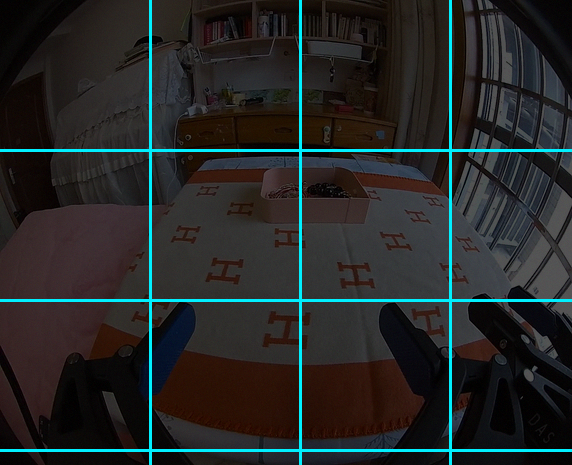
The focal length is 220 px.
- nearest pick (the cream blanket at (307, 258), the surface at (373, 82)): The cream blanket at (307, 258).
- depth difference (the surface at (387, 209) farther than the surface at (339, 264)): 4.1 inches.
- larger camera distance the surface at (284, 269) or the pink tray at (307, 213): The pink tray at (307, 213).
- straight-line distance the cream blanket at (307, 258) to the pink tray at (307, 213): 3.3 inches.
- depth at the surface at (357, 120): 36.5 inches.
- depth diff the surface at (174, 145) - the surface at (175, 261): 31.9 inches.
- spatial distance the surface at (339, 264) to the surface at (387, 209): 7.4 inches.
